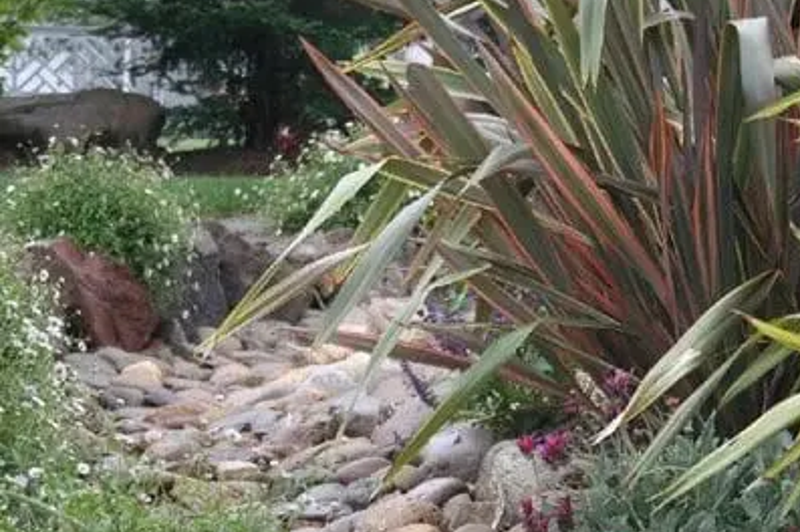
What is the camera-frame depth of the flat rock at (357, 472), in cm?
452.7
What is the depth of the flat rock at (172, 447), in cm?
490.2
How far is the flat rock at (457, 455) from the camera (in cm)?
436.7
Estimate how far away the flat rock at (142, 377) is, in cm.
610.2
